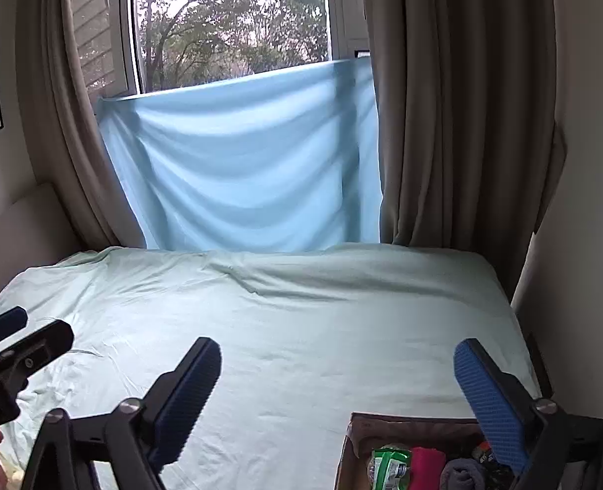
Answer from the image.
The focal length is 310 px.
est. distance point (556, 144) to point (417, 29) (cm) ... 48.5
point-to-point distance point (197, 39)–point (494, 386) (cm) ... 125.8
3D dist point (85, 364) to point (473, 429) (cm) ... 99.7
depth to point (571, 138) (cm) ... 52.3
